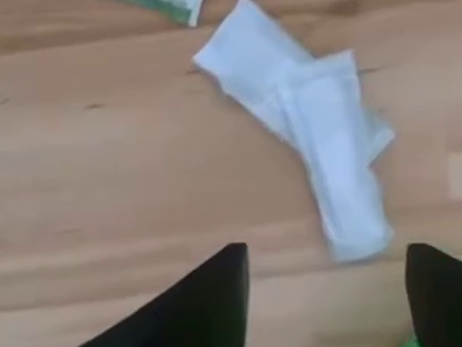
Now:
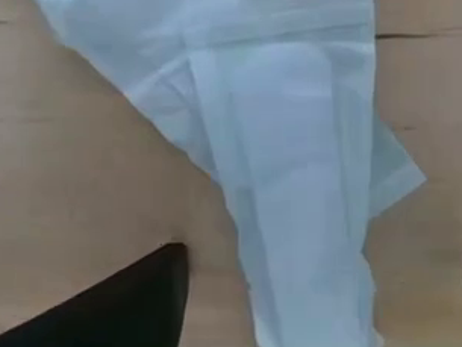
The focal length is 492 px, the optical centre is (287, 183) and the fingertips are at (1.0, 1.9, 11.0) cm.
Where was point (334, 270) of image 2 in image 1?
[358, 181]
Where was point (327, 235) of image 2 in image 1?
[351, 158]
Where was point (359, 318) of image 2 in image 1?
[376, 208]
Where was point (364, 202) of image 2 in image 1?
[368, 148]
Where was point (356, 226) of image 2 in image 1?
[366, 158]
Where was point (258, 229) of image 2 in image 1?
[320, 164]
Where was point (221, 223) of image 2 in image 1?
[300, 168]
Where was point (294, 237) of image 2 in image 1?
[336, 161]
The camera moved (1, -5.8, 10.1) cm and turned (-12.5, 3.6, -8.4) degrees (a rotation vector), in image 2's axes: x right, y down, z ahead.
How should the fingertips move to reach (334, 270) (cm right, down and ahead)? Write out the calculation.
In image 1: (358, 181)
Lens distortion: small
Without the rotation = (358, 181) rotated by (12.5, -3.6, 8.4) degrees = (335, 81)
Disparity in y = 81 − 270 = -189 px
Pixels from centre = 81 − 183 = -102 px
Depth = (focal length × move down − pixels from centre × move ahead) / disparity = (492 × (-5.8) − (-102) × 10.1) / (-189) = (-2853.6 − (-1030.2)) / (-189) = -1823.4 / (-189) = 9.6 cm
Right of the camera = (x − centre x) × depth / focal length = (334 − 287) × 9.6 / 492 = 0.9 cm
Down from the camera = (y − centre y) × depth / focal length = (270 − 183) × 9.6 / 492 = 1.7 cm
From the fingertips = (right, down, depth) − fingertips = (0.9, 1.7, 9.6) − (1.0, 1.9, 11.0) = (-0.1, -0.2, -1.4) cm
Between the fingers? yes
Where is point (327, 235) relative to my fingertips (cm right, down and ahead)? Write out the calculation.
In image 1: (351, 158)
Lens distortion: small
Without the rotation = (351, 158) rotated by (12.5, -3.6, 8.4) degrees = (332, 56)
Disparity in y = 56 − 235 = -179 px
Pixels from centre = 56 − 183 = -127 px
Depth = (focal length × move down − pixels from centre × move ahead) / disparity = (492 × (-5.8) − (-127) × 10.1) / (-179) = (-2853.6 − (-1282.7)) / (-179) = -1570.9 / (-179) = 8.8 cm
Right of the camera = (x − centre x) × depth / focal length = (327 − 287) × 8.8 / 492 = 0.7 cm
Down from the camera = (y − centre y) × depth / focal length = (235 − 183) × 8.8 / 492 = 0.9 cm
From the fingertips = (right, down, depth) − fingertips = (0.7, 0.9, 8.8) − (1.0, 1.9, 11.0) = (-0.3, -1.0, -2.2) cm
Between the fingers? maybe
